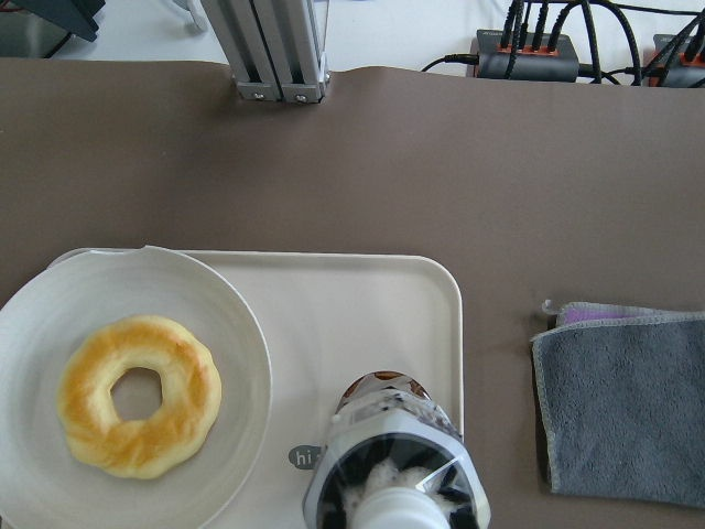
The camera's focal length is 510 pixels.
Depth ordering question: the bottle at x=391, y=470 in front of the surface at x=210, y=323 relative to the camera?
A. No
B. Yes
B. Yes
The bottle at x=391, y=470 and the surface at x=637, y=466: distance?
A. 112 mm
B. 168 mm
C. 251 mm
C. 251 mm
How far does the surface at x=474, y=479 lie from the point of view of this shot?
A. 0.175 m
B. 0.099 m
A. 0.175 m
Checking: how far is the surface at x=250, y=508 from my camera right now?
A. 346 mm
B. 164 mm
A. 346 mm
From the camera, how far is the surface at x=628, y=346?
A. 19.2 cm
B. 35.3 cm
B. 35.3 cm
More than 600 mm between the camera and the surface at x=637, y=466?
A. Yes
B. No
B. No
